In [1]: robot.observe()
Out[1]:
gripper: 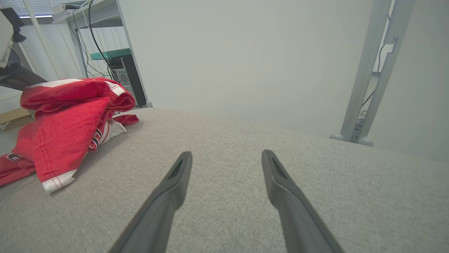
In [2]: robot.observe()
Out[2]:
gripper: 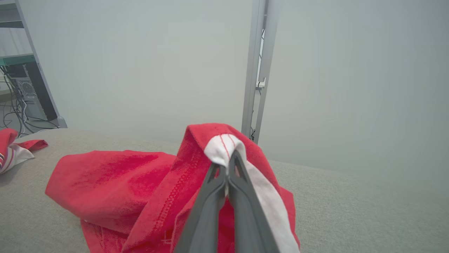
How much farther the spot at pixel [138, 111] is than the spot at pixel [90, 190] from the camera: 53.9 cm.
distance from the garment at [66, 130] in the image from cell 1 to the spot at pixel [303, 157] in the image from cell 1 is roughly 32.9 cm
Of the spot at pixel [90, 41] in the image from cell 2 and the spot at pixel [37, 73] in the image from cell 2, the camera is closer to the spot at pixel [90, 41] in the image from cell 2.
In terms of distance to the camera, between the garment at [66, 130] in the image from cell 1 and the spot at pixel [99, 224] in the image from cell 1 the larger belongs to the garment at [66, 130] in the image from cell 1.
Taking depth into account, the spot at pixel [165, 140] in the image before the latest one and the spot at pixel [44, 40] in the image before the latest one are 212.5 cm apart.
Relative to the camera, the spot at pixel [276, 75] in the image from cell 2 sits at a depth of 54.0 cm.
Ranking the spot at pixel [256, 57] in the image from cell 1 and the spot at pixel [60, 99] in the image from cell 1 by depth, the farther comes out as the spot at pixel [256, 57] in the image from cell 1.
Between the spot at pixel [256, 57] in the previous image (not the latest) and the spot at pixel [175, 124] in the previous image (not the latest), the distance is 34.7 cm.
